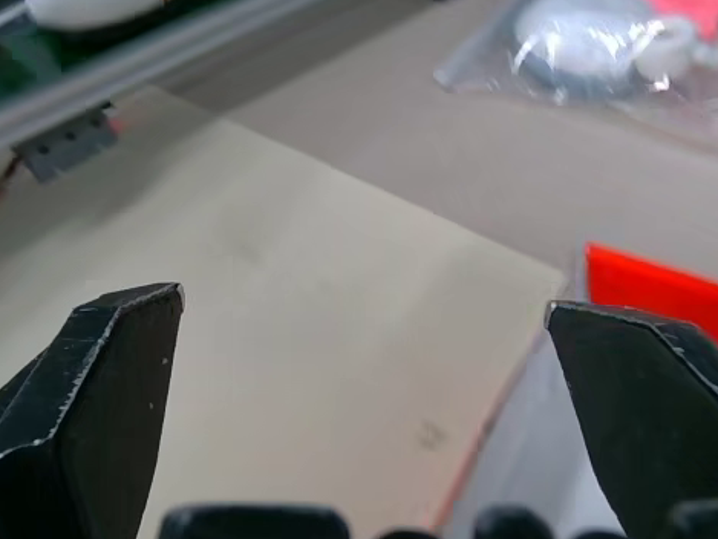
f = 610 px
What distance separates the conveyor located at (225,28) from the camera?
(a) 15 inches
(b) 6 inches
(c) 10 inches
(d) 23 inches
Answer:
a
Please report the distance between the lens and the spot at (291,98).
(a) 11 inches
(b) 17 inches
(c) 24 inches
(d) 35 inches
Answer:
b
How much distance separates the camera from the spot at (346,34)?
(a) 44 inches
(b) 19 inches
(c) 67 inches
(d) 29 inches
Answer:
b
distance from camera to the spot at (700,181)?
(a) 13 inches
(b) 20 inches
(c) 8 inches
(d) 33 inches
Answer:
a
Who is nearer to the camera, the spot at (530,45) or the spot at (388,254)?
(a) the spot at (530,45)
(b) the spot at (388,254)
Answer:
b
